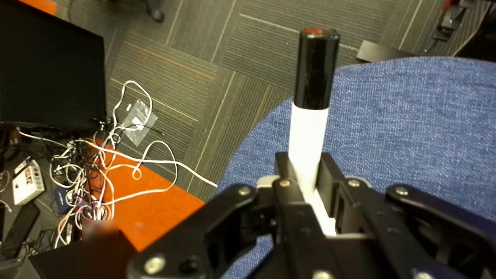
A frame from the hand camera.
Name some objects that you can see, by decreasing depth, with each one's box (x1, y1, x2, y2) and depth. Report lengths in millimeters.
- white box: [12, 160, 45, 205]; 1491 mm
- clear plastic bag: [122, 100, 157, 146]; 1334 mm
- black monitor: [0, 0, 106, 131]; 1173 mm

